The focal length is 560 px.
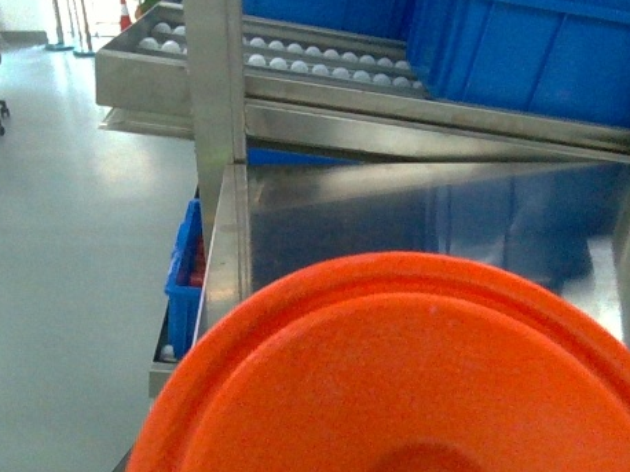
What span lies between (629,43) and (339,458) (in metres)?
0.872

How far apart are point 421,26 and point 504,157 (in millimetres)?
340

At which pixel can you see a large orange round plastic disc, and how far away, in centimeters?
[424,427], 8.3 centimeters

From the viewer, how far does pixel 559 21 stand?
762 mm

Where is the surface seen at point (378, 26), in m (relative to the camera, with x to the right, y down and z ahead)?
(0.139, -0.460, 1.216)

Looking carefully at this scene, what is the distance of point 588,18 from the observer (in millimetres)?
759

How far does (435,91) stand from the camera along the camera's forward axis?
84.0 cm

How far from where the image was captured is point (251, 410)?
0.260 feet

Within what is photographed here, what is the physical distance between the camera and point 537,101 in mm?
821

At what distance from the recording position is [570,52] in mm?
783

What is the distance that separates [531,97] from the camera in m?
0.817

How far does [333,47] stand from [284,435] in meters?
1.133

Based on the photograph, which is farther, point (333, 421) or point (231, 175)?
point (231, 175)

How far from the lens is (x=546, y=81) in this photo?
80.6cm

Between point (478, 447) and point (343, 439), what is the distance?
0.79 inches

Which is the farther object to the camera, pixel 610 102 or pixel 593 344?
pixel 610 102

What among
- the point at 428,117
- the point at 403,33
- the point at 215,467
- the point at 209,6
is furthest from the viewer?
the point at 403,33

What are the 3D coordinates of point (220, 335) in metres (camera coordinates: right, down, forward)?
(-0.015, 0.015, 0.084)
